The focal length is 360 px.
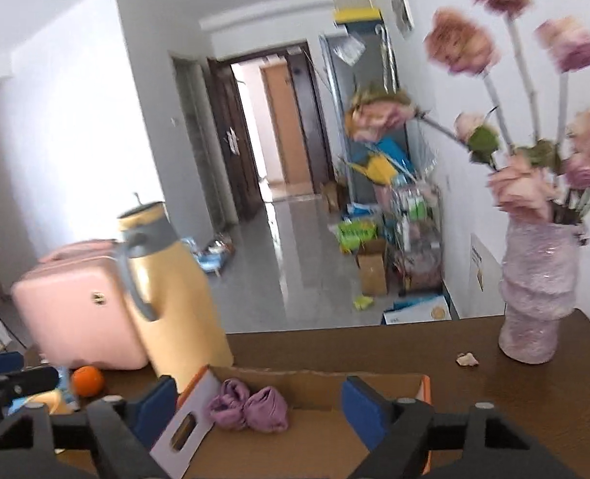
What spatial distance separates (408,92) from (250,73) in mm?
2887

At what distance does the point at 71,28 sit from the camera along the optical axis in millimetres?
2297

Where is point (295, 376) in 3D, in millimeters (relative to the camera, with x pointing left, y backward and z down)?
(-2, -469, 187)

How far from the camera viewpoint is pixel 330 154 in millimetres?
4590

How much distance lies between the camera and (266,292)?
262.0cm

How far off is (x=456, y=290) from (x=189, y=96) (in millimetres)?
3243

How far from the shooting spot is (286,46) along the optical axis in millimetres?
4110

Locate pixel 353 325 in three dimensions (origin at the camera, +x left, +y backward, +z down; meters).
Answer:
(-0.341, -2.008, 0.485)

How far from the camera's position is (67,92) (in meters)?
2.510

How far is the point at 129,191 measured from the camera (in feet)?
9.145

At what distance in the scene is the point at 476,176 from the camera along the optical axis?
4.276 feet

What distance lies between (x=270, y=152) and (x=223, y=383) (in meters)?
4.677

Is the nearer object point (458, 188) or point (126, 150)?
point (458, 188)

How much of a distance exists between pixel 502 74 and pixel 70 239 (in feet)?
11.594

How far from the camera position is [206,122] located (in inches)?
154.60

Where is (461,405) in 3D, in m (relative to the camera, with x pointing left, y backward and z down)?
(-0.244, -0.437, 0.225)

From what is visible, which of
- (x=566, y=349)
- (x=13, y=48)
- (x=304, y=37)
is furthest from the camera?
(x=304, y=37)

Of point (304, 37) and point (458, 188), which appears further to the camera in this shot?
point (304, 37)

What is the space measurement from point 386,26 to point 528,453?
313.6cm

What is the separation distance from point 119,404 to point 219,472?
0.387 meters

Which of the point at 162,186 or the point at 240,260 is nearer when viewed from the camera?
the point at 162,186

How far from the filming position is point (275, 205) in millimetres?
4802

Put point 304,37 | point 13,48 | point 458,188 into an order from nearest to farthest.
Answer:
point 458,188 → point 13,48 → point 304,37
